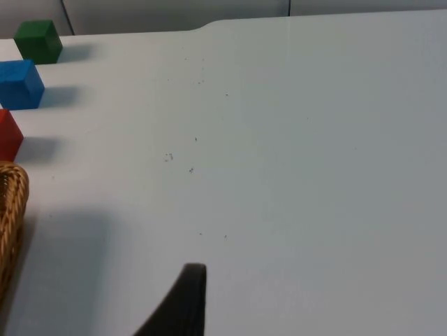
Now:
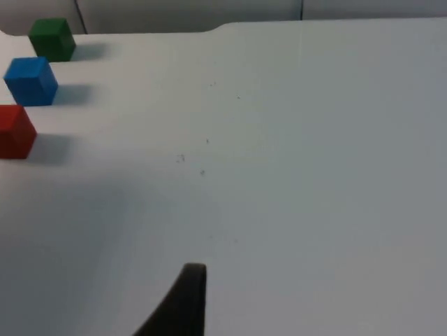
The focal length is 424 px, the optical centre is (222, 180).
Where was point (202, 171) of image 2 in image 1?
[191, 171]
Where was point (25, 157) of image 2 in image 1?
[12, 160]
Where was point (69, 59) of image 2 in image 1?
[56, 61]
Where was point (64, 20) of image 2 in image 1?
[50, 22]
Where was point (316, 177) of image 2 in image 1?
[305, 173]
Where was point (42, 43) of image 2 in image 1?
[28, 45]
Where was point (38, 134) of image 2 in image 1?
[24, 138]
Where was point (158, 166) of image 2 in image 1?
[147, 166]
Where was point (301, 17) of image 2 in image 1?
[289, 13]
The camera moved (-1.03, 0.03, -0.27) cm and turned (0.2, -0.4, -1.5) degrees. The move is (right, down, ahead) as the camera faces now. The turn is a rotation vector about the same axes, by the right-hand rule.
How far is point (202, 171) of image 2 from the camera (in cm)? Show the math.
Match in image 1: (191, 171)
Lens distortion: small
Without the rotation = (191, 171) rotated by (-0.2, 0.4, 1.5) degrees = (194, 172)
Shift in x = 194 − 202 = -8 px, too small to triangulate
Estimated depth ≈ 52.6 cm
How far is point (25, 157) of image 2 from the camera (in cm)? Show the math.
Match in image 1: (12, 160)
Lens distortion: small
Without the rotation = (12, 160) rotated by (-0.2, 0.4, 1.5) degrees = (16, 156)
Shift in x = 16 − 25 = -9 px, too small to triangulate
Estimated depth ≈ 55.6 cm
